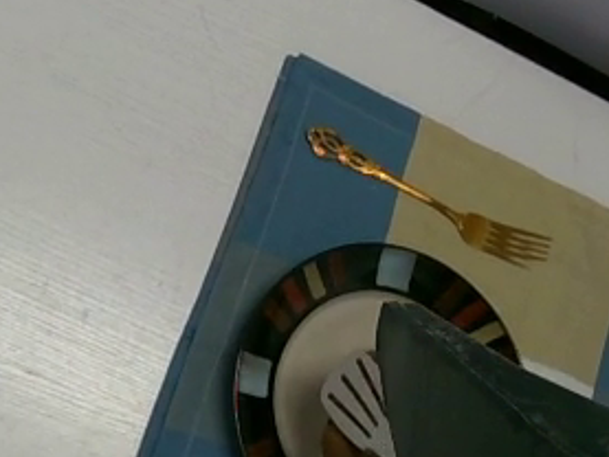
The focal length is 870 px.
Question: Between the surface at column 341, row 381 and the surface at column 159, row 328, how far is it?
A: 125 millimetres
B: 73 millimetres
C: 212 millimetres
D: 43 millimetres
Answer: A

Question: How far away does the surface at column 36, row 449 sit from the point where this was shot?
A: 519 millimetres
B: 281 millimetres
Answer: A

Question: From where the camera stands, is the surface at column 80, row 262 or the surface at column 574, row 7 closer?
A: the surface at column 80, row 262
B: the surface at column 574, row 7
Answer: A

